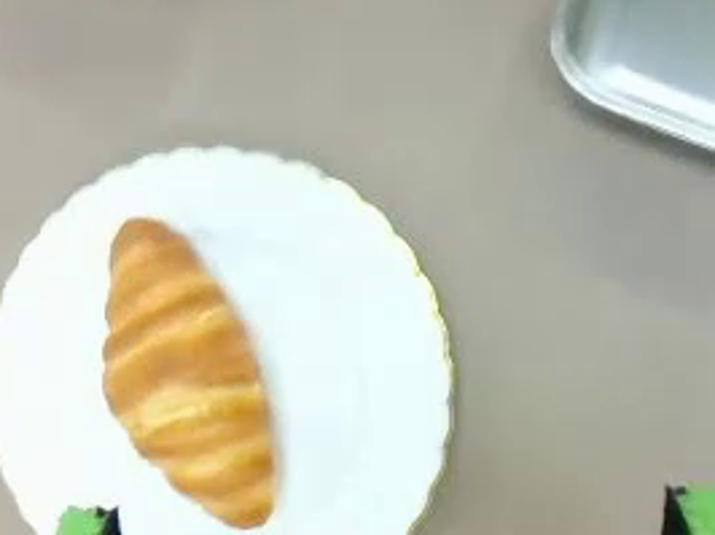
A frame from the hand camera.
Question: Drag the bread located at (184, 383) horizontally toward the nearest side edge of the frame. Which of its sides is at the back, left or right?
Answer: right

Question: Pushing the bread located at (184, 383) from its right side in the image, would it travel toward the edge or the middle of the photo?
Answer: the edge

